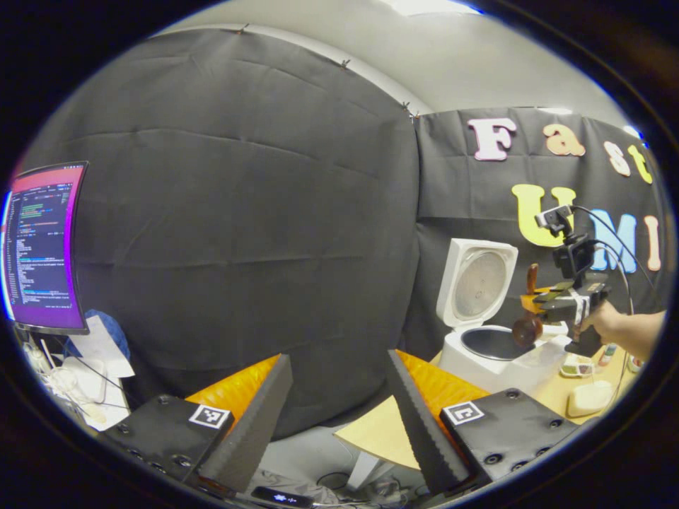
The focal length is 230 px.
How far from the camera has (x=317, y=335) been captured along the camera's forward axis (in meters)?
0.879

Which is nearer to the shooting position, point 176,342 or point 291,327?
point 176,342

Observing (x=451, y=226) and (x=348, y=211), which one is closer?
(x=348, y=211)

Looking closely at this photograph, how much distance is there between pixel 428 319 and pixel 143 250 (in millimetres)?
1327

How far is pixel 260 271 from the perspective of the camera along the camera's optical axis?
0.698 m

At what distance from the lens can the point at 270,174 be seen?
0.678 m

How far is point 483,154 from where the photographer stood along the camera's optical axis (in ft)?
3.161

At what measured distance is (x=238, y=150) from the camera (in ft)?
1.920

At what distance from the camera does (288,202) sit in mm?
743

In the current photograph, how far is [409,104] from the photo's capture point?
1318mm

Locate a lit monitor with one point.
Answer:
(41,247)

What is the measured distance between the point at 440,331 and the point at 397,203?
83.7 centimetres

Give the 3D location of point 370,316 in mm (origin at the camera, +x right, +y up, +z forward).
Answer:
(153, -347, 1070)

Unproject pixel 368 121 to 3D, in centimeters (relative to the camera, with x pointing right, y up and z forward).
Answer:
(15.3, 79.5, 99.3)

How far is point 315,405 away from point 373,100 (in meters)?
1.908

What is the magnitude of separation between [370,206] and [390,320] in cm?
69.2

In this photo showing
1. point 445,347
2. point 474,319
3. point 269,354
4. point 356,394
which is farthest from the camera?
point 356,394

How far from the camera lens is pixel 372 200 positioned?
1.033 meters
